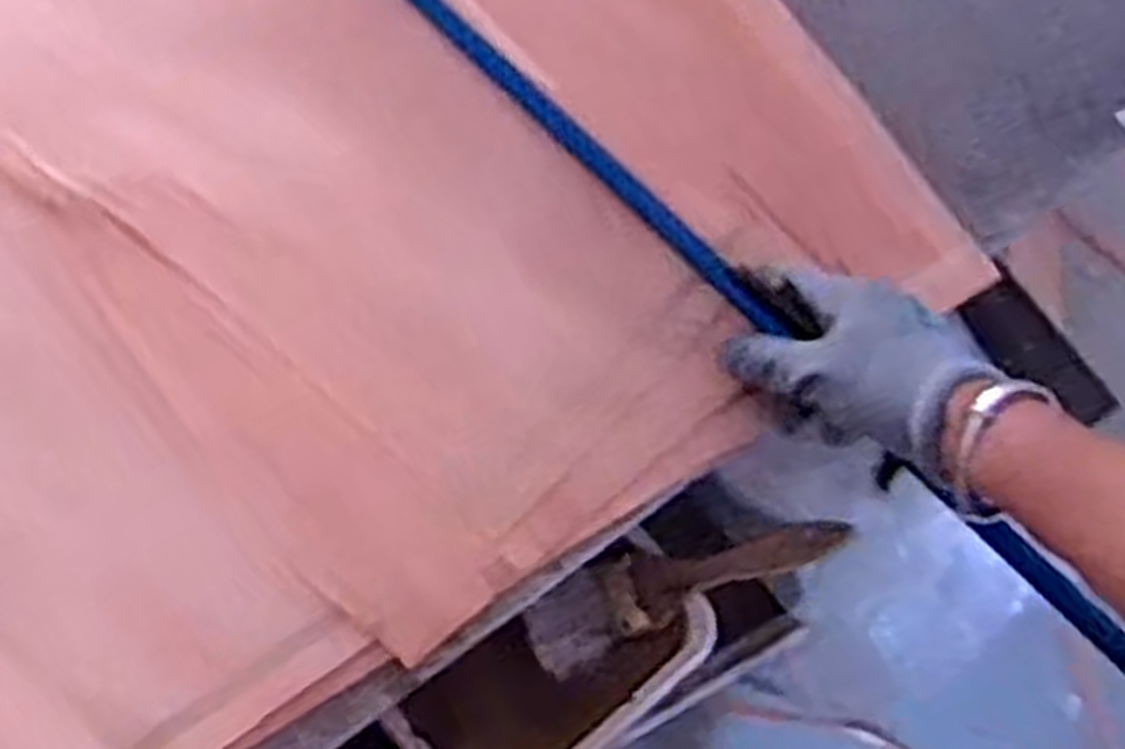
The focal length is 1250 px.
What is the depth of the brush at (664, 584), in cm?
68.9
